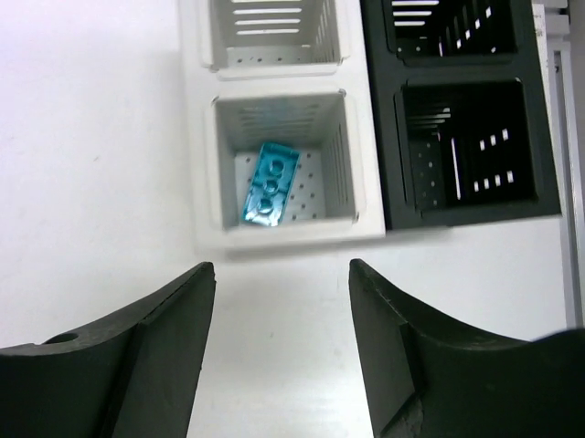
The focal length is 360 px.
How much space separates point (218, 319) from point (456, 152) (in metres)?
0.250

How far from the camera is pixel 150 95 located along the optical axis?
0.329m

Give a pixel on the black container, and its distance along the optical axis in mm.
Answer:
[386,155], 208 mm

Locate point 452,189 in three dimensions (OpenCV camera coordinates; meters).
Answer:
(0.136, -0.028, 0.308)

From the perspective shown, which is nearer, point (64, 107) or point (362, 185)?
point (362, 185)

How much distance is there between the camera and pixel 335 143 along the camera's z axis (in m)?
0.244

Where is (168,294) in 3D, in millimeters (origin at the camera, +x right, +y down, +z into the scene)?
(-37, 21, 106)

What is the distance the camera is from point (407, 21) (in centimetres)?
30.0

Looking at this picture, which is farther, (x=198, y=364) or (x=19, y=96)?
(x=19, y=96)

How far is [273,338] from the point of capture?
322mm

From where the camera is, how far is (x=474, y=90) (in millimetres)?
225

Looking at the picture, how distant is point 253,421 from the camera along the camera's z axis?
316 millimetres

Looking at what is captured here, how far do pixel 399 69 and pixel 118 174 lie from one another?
25.1 centimetres

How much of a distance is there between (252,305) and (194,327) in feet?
0.688

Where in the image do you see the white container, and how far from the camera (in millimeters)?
(203, 174), 199 millimeters

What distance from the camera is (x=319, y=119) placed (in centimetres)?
24.9

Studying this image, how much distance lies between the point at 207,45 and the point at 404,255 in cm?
24.2

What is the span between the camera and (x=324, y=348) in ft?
1.067

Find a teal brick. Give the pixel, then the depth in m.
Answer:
(267, 182), 0.289 m

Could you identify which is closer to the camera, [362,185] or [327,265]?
[362,185]
